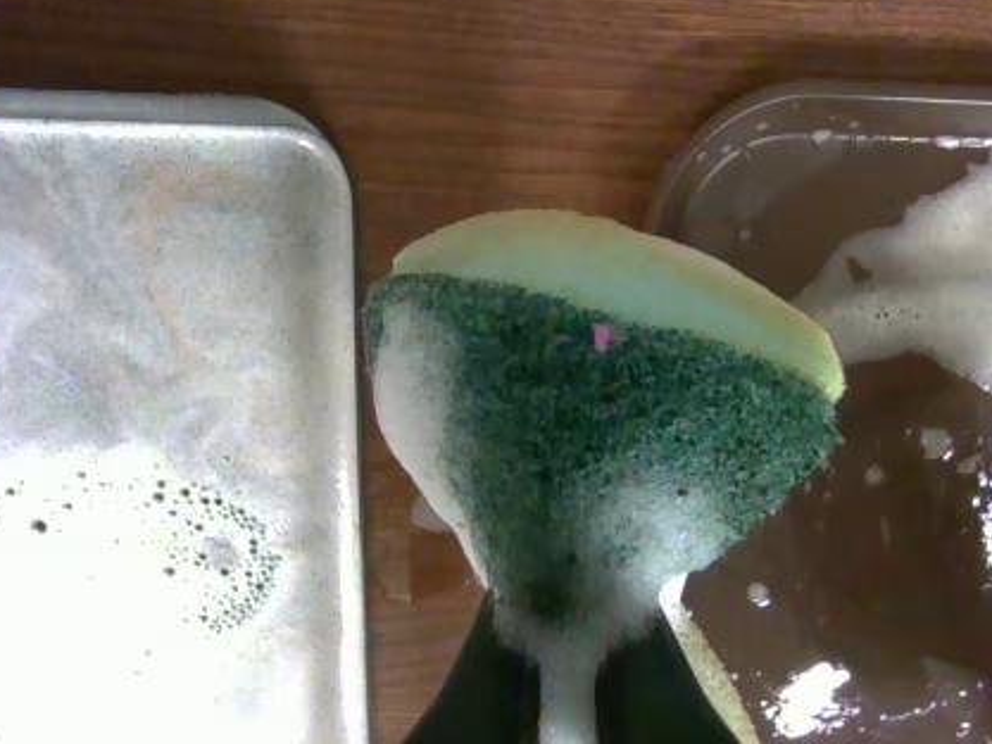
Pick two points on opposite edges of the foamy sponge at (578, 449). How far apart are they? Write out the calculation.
Real span ≈ 4.6 cm
Endpoints: (379, 284), (712, 560)
Span in the image = √((712 - 379)² + (560 - 284)²) = 433 px
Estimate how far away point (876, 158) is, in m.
0.231
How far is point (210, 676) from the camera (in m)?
0.251
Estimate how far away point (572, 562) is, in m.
0.076
